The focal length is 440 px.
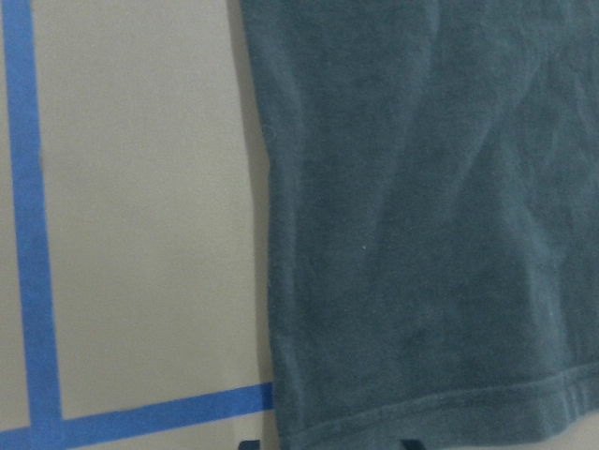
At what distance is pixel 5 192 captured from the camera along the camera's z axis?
149 mm

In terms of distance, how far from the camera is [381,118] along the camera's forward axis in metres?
0.18

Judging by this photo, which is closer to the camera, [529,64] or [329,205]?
[329,205]

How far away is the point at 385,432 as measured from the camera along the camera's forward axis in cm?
17.1

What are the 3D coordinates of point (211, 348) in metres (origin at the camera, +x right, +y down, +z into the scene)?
(-0.032, 0.044, 0.160)

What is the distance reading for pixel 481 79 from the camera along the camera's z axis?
191mm

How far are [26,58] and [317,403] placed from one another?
165 mm

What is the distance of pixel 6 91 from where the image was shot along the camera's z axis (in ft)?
0.50

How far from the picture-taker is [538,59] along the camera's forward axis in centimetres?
20.0

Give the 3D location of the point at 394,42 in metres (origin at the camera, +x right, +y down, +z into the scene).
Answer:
(0.040, -0.078, 0.184)

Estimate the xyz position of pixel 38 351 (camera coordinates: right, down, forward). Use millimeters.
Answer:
(-89, 42, 147)

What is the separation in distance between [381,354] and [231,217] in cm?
8.0

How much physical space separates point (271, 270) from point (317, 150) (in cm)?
5.1

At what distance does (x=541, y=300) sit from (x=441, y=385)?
0.06 m

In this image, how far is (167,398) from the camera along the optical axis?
155 mm

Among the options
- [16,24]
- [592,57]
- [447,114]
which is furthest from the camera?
[592,57]

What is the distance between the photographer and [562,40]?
0.20 metres

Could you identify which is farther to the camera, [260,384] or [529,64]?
[529,64]

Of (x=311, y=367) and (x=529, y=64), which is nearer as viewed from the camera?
(x=311, y=367)

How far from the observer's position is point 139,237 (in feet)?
0.52

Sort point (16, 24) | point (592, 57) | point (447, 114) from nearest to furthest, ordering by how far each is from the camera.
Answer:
1. point (16, 24)
2. point (447, 114)
3. point (592, 57)

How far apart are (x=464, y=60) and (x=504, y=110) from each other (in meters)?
0.03

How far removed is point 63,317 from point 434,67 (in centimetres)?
17.6
